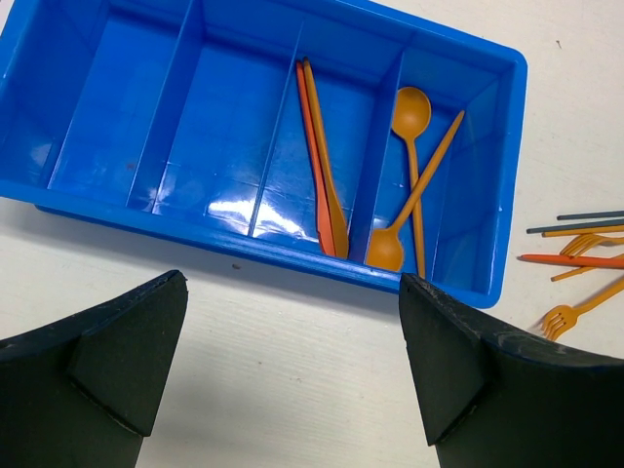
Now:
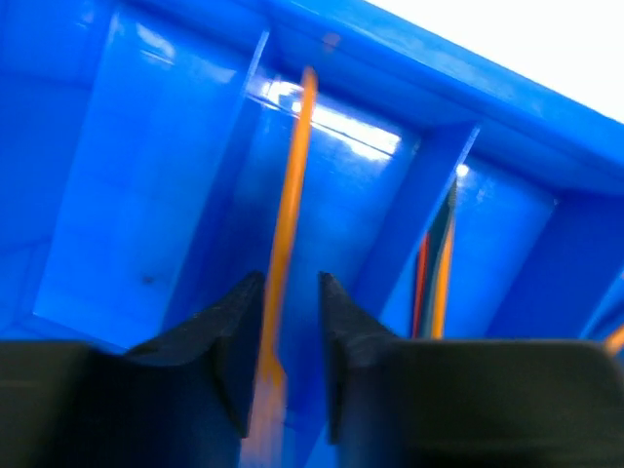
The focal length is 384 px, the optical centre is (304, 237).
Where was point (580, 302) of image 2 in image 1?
[389, 110]
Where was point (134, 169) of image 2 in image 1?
[120, 98]
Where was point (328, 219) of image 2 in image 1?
[246, 116]
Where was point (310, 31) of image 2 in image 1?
out of view
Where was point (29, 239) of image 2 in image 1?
[52, 130]
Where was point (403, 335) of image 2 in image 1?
on the gripper
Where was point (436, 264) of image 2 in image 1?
[315, 128]
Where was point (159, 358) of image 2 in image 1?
on the gripper
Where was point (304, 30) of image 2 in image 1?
out of view
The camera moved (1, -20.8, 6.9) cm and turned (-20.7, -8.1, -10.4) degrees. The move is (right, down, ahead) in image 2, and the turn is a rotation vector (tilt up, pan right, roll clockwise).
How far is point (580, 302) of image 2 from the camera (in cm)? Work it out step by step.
Match in image 1: (389, 110)
Lens distortion: small
Without the rotation = (389, 110) rotated by (20.7, 8.1, 10.4) degrees = (517, -56)
Disparity in y = -56 - 302 = -358 px
Pixels from centre = -56 - 237 = -293 px
Depth = (focal length * move down - pixels from centre * move ahead) / disparity = (384 * (-20.8) - (-293) * 6.9) / (-358) = (-7987.2 - (-2021.7)) / (-358) = -5965.5 / (-358) = 16.7 cm
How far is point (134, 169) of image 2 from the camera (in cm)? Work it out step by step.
Match in image 1: (120, 98)
Lens distortion: small
Without the rotation = (120, 98) rotated by (20.7, 8.1, 10.4) degrees = (194, -112)
Disparity in y = -112 - 169 = -281 px
Pixels from centre = -112 - 237 = -349 px
Depth = (focal length * move down - pixels from centre * move ahead) / disparity = (384 * (-20.8) - (-349) * 6.9) / (-281) = (-7987.2 - (-2408.1)) / (-281) = -5579.1 / (-281) = 19.9 cm
